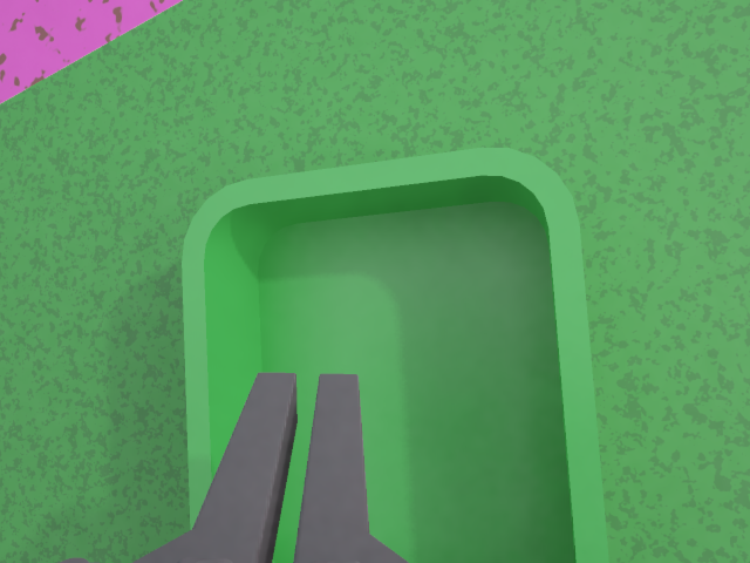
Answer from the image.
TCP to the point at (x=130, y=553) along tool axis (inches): 2.3
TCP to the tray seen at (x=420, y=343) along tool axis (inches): 2.5
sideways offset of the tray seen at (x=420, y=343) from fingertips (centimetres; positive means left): -2.7
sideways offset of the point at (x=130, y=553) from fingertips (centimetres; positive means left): 6.9
